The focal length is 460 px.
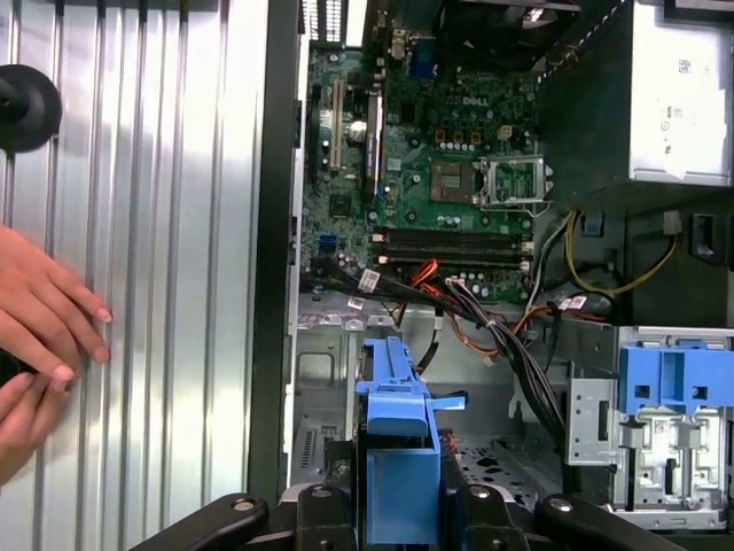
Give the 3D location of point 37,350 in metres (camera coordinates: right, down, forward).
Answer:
(-0.278, 0.060, 0.382)

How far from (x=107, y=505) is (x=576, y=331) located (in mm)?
469

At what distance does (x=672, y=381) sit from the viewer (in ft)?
1.036

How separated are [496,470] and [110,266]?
415 millimetres

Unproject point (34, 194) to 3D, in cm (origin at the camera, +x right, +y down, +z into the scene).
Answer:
(-32.2, -8.4, 44.0)

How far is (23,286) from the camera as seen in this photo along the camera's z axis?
39.8cm

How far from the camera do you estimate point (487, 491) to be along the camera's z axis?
4.31 inches

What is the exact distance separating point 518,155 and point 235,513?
42.9 centimetres

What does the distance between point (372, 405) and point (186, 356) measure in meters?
0.369

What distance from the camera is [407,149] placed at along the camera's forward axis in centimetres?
45.3

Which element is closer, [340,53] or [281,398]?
[281,398]

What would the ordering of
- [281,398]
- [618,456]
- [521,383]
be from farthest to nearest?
1. [521,383]
2. [618,456]
3. [281,398]

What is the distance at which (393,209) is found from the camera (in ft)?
1.480

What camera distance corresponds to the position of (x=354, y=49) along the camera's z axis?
1.477 feet

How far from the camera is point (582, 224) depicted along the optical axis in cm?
47.7

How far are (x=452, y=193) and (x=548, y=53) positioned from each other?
0.522 ft

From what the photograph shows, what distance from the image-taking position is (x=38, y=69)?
0.440 m

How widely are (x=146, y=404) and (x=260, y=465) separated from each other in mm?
226

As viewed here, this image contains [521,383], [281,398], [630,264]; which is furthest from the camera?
[630,264]

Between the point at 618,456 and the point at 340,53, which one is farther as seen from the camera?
the point at 340,53

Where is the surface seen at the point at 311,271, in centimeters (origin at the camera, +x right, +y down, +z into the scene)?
(-5.0, -0.8, 42.6)

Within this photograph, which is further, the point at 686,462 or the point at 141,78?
the point at 141,78

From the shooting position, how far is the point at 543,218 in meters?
0.475
